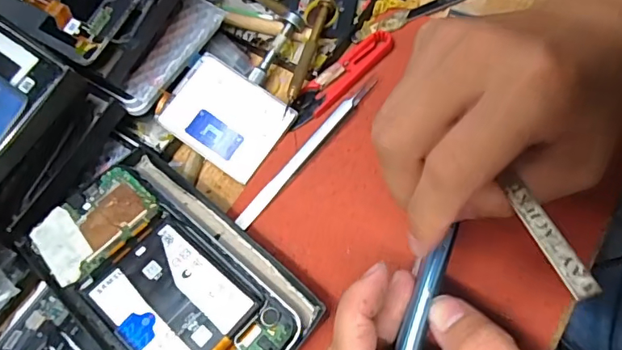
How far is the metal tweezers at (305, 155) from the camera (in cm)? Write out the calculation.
Opposite edges: (373, 80), (238, 227)
True span parallel to the image plane ~ 13.5 cm
Span in the image = sqrt((373 - 238)**2 + (227 - 80)**2) = 200 px
Focal length ~ 500 px
Depth = focal length * true span / span in the image = 500 * 13.5 / 200 = 33.8 cm
